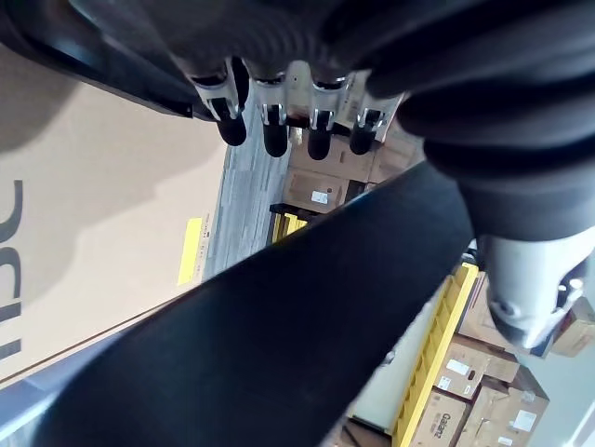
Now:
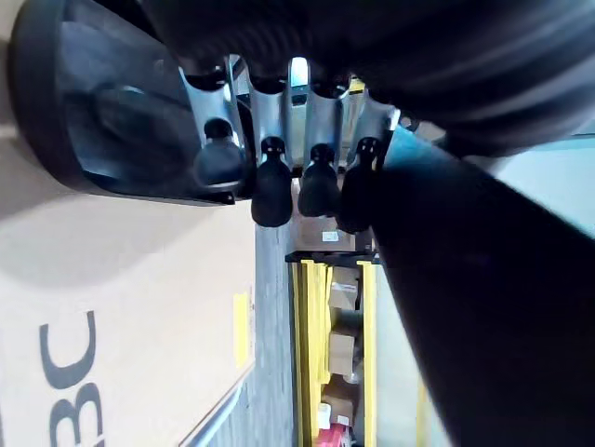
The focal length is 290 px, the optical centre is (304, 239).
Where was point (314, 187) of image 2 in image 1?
moved
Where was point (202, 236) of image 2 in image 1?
[157, 145]
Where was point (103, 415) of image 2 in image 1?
[22, 282]
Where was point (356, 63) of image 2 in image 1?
on the gripper
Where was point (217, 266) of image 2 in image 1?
[170, 181]
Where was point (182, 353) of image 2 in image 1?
[116, 251]
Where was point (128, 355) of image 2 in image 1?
[55, 235]
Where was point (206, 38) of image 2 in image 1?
on the gripper
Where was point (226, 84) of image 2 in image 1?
on the gripper
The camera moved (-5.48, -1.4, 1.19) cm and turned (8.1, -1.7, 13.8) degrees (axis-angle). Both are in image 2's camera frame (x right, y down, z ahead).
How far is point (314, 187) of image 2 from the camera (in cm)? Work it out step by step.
Same point in image 1: it moved, so can't triangulate
Depth ≈ 9.9 cm
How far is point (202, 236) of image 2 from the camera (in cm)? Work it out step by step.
Same point in image 1: (157, 145)
Lens distortion: small
Corrected for the turn = (157, 145) rotated by (-8.1, 1.7, -13.8) degrees = (159, 224)
Shift in x = 159 - 202 = -43 px
Pixels from centre = 159 - 304 = -145 px
Depth = (focal length * move right - pixels from centre * move ahead) / shift = (290 * (-5.48) - (-145) * 1.19) / (-43) = (-1589.2 - (-172.55)) / (-43) = -1416.65 / (-43) = 32.9 cm
